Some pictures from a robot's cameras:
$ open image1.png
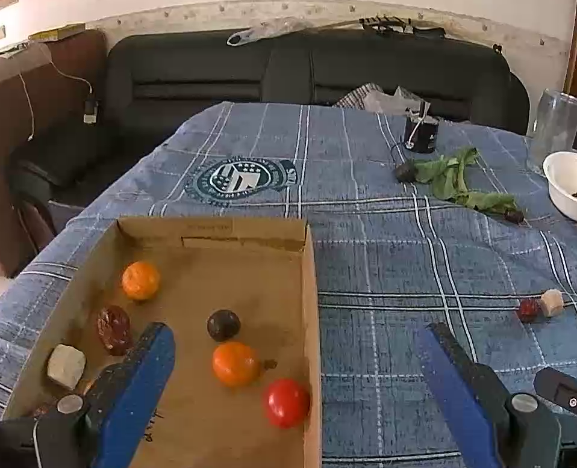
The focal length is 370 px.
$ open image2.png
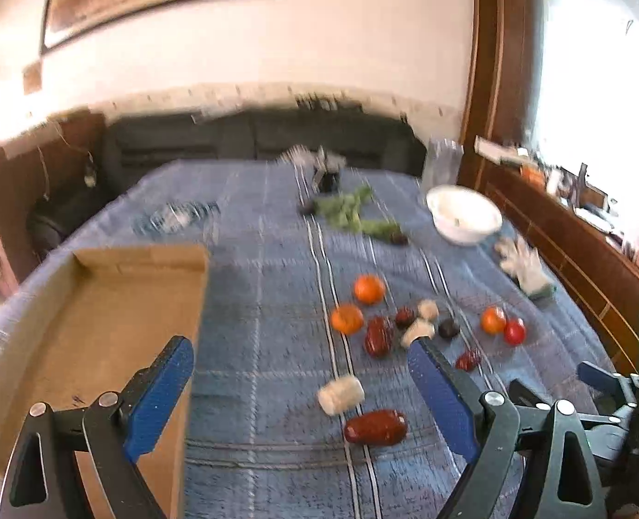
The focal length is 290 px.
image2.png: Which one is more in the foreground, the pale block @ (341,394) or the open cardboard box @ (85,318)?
The pale block, I think.
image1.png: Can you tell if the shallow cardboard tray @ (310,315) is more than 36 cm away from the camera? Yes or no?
No
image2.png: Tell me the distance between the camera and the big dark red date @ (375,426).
It's roughly 17.5 cm from the lens.
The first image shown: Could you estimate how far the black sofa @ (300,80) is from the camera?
Maybe 135.1 cm.
